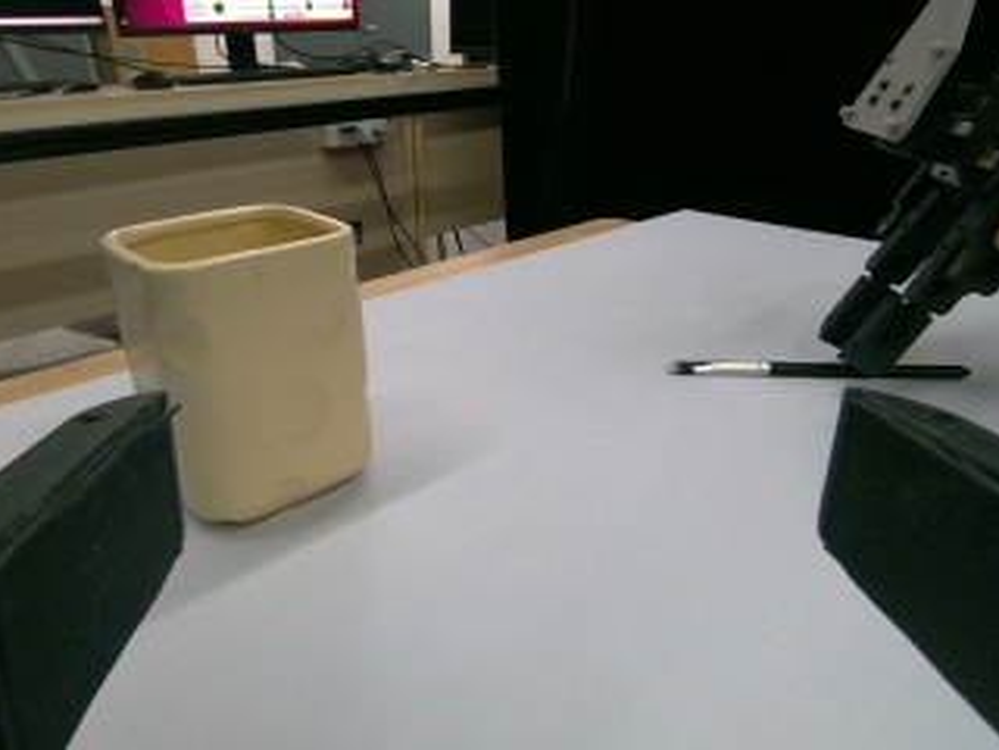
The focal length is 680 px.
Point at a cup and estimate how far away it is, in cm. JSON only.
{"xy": [232, 276], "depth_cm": 22.8}
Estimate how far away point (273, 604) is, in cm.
23.4
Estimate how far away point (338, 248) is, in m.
0.251
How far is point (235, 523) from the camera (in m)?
0.276
